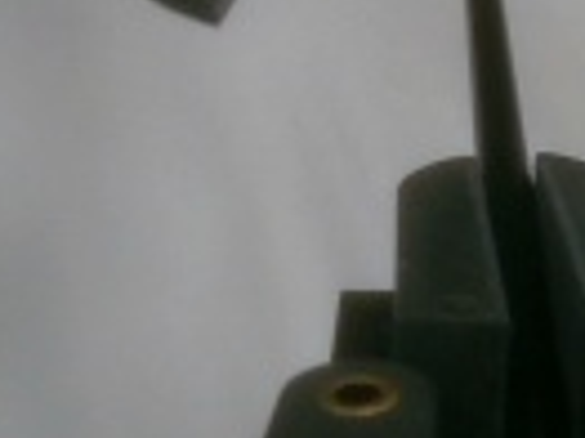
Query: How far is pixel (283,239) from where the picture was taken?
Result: Approx. 21.9cm.
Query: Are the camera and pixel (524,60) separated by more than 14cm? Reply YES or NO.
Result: YES.
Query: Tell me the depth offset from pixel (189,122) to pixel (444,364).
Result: Approx. -17.5cm.
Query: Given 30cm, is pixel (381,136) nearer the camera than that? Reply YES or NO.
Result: YES.
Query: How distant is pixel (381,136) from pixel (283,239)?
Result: Approx. 4.2cm.
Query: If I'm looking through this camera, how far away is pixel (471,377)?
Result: Approx. 7.4cm.
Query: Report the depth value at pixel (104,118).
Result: Approx. 25.0cm.
